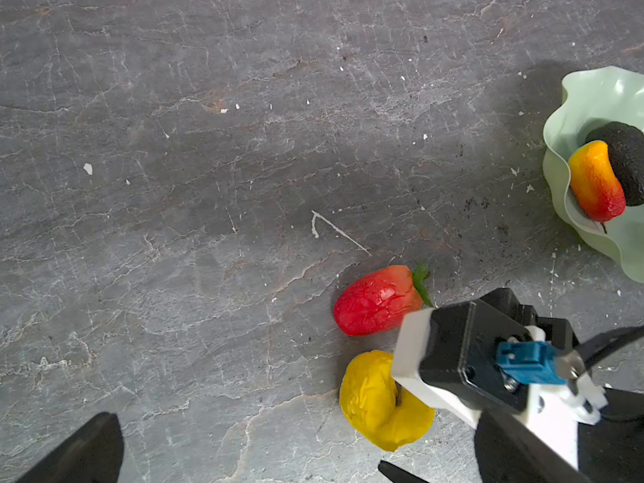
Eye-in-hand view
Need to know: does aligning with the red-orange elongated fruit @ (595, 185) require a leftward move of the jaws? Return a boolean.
false
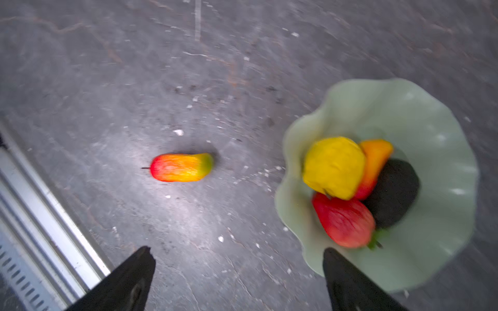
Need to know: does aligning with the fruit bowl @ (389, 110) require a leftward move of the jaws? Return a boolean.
false
